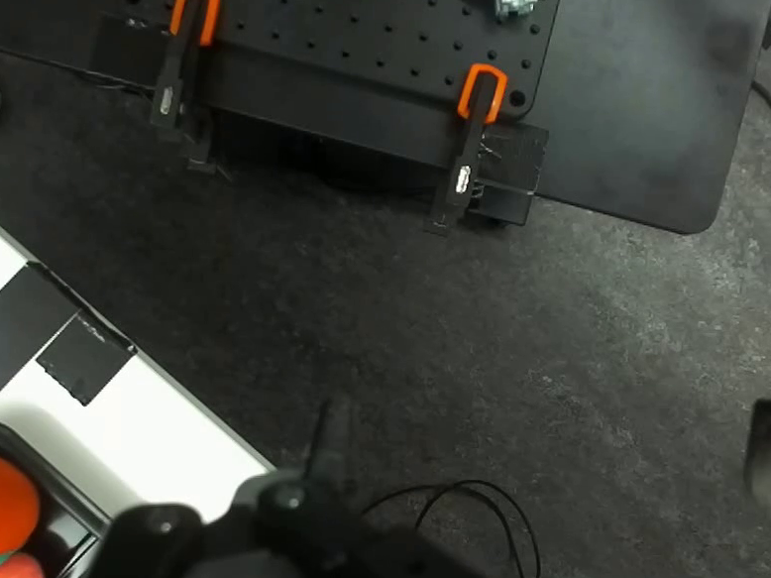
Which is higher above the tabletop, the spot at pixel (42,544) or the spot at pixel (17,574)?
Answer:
the spot at pixel (17,574)
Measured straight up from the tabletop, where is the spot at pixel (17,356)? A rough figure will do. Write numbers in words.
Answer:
zero centimetres
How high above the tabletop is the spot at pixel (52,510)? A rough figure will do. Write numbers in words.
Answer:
two centimetres
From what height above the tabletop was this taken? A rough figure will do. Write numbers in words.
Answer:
fifty-four centimetres
